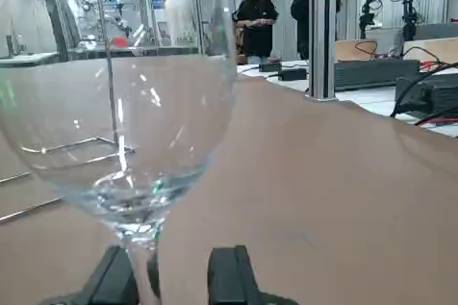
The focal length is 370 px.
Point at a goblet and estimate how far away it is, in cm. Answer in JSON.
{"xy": [104, 21], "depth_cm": 9.7}
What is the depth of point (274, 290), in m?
0.230
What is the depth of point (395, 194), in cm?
34.4
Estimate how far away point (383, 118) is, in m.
0.600
